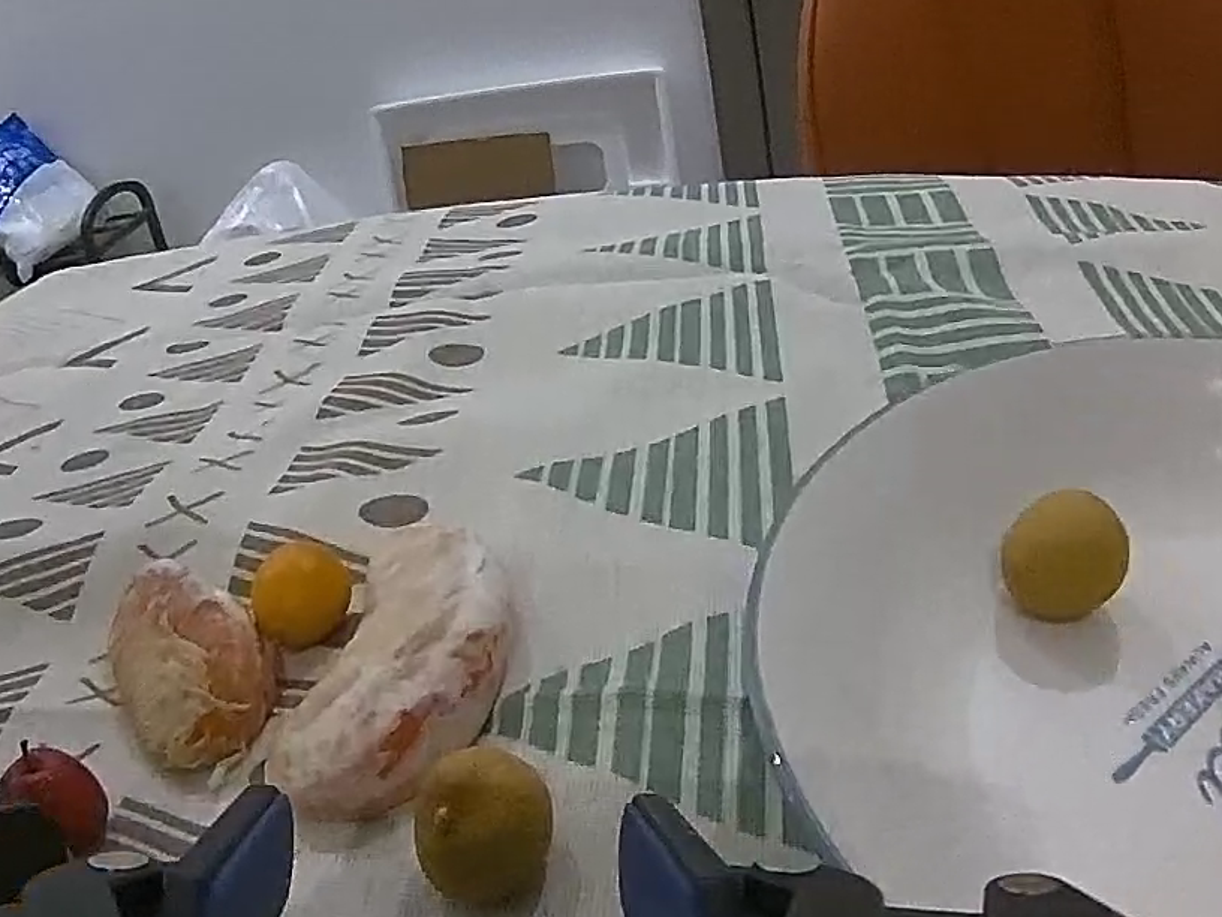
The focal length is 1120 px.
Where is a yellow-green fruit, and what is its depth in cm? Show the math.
Position in the image: (482, 824)
Opposite edges: (482, 743), (482, 911)
Apparent size = 911 - 743 = 168 px
Actual size ≈ 3.0 cm
Distance from the camera = focal length · actual size / apparent size = 1120 · 3.0 / 168 = 20.0 cm
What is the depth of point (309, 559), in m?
0.27
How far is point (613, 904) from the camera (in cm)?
18.8
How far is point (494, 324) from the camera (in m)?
0.40
